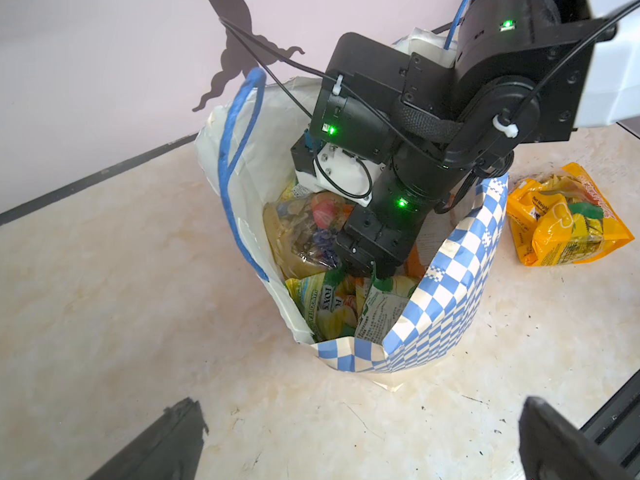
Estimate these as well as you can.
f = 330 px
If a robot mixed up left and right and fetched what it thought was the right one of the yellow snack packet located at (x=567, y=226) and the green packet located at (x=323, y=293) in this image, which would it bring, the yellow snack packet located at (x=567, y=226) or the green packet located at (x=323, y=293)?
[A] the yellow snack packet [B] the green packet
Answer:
B
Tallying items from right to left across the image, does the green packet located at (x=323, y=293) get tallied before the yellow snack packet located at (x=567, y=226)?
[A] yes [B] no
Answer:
B
